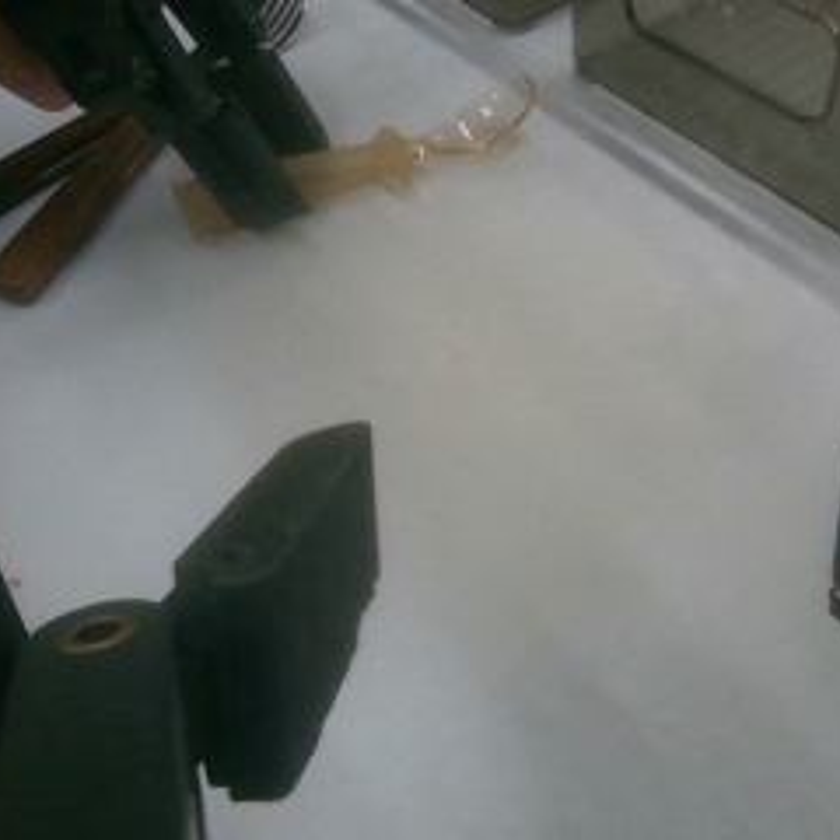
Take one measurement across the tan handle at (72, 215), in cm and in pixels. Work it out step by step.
Physical span ≈ 2.0 cm
Edge pixels: (51, 197), (94, 234)
Span in the image = √((94 − 51)² + (234 − 197)²) = 57 px
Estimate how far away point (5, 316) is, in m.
0.239
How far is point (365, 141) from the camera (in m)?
0.281
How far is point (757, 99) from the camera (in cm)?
23.5
